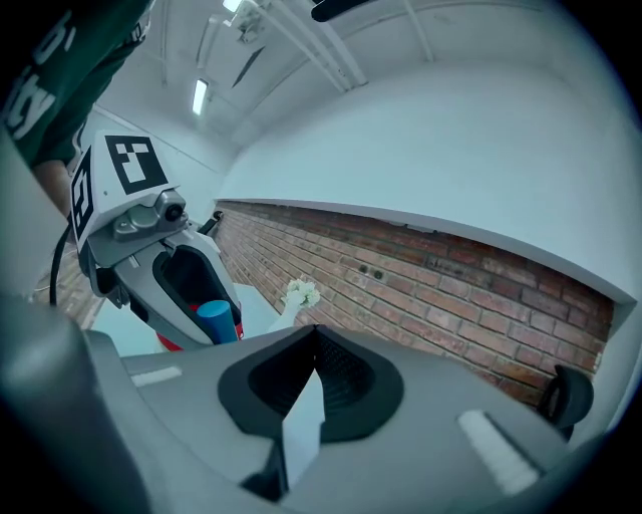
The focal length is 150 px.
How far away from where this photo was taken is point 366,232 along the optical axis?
0.696m

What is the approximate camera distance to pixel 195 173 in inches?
112.56

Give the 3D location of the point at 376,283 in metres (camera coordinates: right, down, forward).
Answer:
(0.239, 0.126, 0.597)

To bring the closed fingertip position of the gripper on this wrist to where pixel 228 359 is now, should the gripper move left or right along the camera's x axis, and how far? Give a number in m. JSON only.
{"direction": "left", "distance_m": 0.032}

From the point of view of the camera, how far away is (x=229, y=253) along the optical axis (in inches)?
67.16

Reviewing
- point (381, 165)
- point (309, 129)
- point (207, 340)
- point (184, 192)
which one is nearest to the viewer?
point (207, 340)

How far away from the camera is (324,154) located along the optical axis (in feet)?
2.908

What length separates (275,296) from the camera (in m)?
0.946

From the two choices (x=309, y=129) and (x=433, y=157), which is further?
(x=309, y=129)

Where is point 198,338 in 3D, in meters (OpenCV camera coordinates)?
(-0.092, 0.065, 0.088)

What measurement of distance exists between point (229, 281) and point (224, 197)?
9.661 ft

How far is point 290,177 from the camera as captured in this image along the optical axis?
1.055 m

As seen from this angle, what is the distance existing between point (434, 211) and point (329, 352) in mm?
529

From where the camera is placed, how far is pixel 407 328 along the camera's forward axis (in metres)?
0.470

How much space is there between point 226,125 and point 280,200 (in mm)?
3641

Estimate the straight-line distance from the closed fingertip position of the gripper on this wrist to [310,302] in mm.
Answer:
422

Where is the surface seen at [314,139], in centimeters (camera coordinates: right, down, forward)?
(-3.5, -91.3, 105.0)

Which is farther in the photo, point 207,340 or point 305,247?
point 305,247

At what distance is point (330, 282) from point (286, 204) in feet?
2.238

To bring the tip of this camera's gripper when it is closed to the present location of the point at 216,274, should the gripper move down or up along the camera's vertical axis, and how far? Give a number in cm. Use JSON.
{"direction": "up", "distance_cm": 3.0}

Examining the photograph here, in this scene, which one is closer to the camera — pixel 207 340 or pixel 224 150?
pixel 207 340

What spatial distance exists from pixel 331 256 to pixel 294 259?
0.902 feet

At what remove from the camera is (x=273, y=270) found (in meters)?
1.043

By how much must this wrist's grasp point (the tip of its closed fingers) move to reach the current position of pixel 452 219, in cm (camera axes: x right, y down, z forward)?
(41.4, -15.5, 26.1)

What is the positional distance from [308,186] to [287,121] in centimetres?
176.9

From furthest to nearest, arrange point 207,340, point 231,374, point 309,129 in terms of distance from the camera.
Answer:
point 309,129 > point 207,340 > point 231,374

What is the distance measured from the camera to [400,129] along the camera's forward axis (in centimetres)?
57.7
